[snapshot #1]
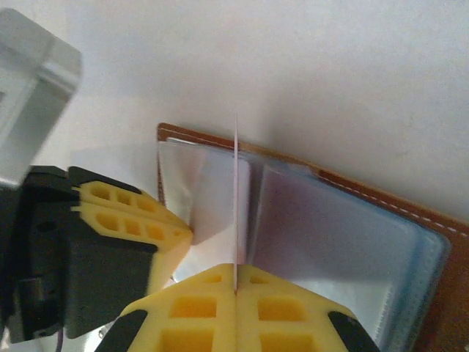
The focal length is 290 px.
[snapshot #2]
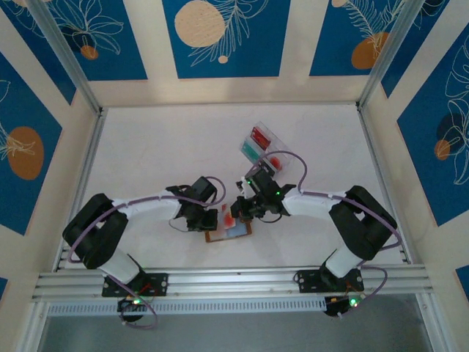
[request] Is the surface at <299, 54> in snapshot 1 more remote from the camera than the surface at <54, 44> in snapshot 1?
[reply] yes
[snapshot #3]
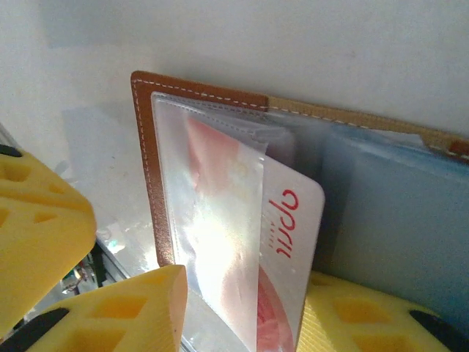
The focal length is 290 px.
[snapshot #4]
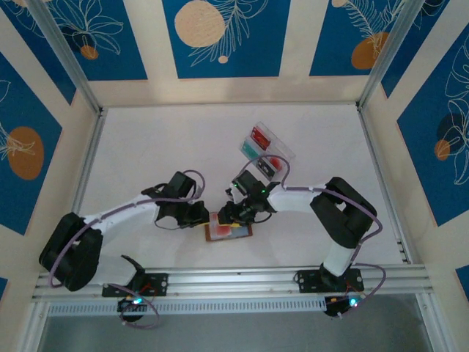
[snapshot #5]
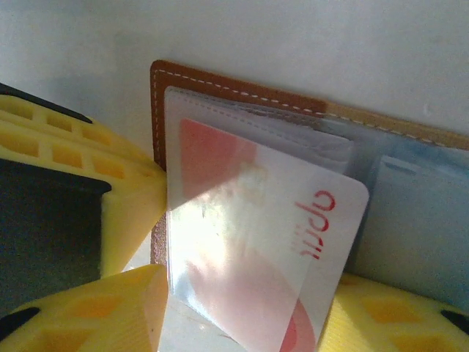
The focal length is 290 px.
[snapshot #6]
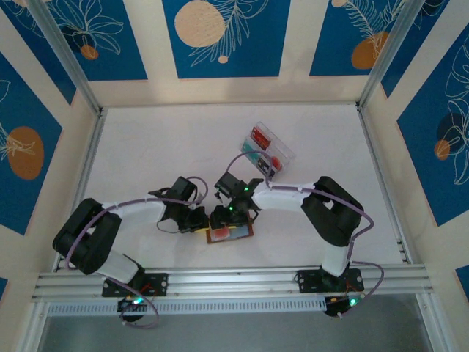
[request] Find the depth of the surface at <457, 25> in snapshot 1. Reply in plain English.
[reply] Measured from the camera, the surface at <457, 25> in snapshot 1 is 0.077 meters away.
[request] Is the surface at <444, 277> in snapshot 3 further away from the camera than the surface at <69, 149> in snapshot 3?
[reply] no
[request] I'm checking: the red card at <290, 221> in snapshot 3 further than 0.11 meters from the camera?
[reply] no
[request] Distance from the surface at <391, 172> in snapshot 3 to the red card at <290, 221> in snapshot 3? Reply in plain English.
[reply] The distance separating the red card at <290, 221> in snapshot 3 and the surface at <391, 172> in snapshot 3 is roughly 0.026 meters.
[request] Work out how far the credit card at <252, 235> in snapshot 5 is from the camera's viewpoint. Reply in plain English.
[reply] The distance from the camera to the credit card at <252, 235> in snapshot 5 comes out to 0.089 meters.
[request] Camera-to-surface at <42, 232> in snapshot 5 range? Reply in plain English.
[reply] From the lens, the surface at <42, 232> in snapshot 5 is about 0.071 meters away.
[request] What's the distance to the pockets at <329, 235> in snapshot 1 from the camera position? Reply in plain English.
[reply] The image puts the pockets at <329, 235> in snapshot 1 at a depth of 0.107 meters.
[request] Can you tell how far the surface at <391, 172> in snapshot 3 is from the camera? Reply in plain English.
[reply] The distance between the lens and the surface at <391, 172> in snapshot 3 is 0.067 meters.
